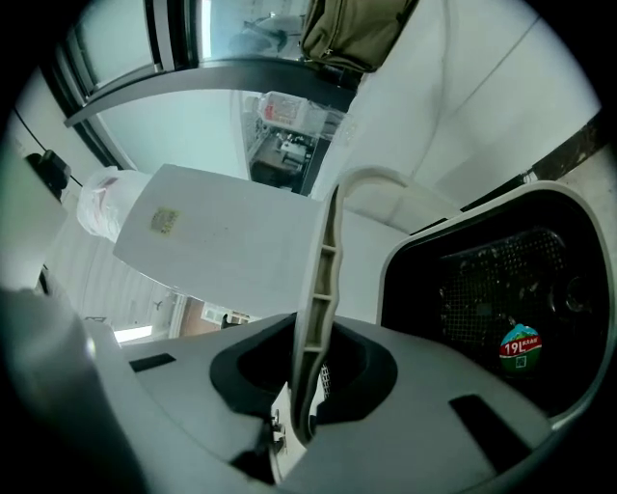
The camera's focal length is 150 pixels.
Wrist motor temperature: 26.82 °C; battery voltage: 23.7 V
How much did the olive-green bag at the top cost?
Can't tell from the photo.

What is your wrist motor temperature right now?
My wrist motor temperature is 26.82 °C.

is the handle strip located at (323, 288) nearer to camera compared to pixel (225, 273)
Reply YES or NO.
YES

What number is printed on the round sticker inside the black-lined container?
19, followed by an L

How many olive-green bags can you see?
One.

